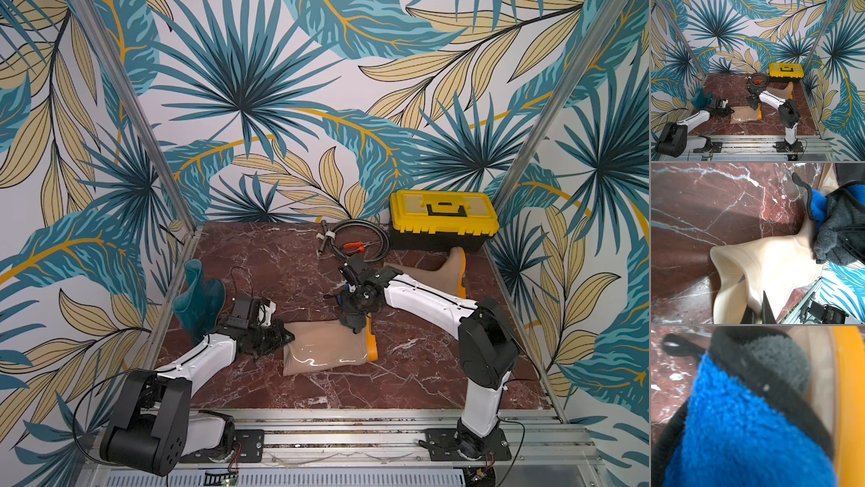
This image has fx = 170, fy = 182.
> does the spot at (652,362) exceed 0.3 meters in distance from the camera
No.
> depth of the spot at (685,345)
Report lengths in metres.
0.147
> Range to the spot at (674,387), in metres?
0.157
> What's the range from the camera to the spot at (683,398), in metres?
0.159
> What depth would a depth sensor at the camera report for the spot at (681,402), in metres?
0.159
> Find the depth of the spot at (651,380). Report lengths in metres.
0.155
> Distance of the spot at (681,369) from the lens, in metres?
0.153
